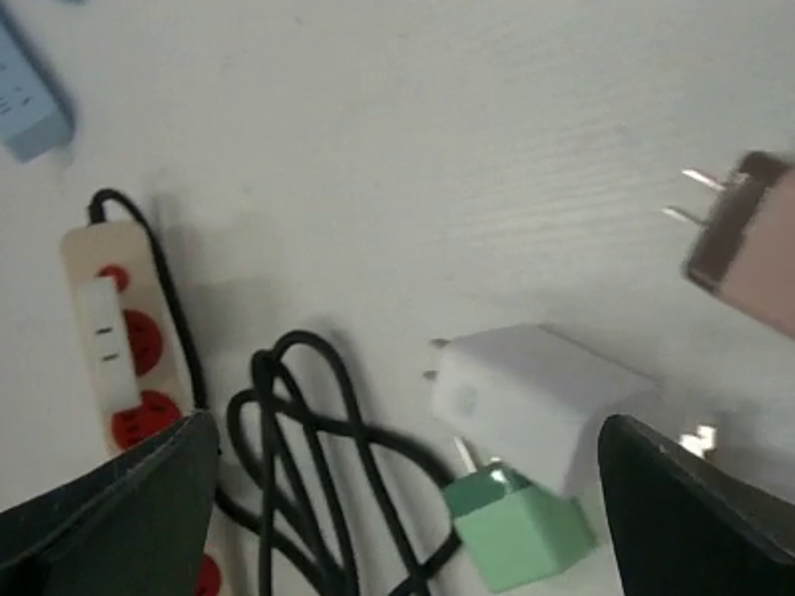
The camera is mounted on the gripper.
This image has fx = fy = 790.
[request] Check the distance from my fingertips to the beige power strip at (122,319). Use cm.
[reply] 26.9
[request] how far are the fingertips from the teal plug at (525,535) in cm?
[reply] 14.6
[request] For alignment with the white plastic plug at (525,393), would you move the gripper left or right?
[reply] right
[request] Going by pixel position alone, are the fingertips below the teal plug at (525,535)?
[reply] no
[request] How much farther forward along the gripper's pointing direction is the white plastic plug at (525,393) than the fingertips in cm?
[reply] 5.8
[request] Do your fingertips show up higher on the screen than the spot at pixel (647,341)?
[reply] no
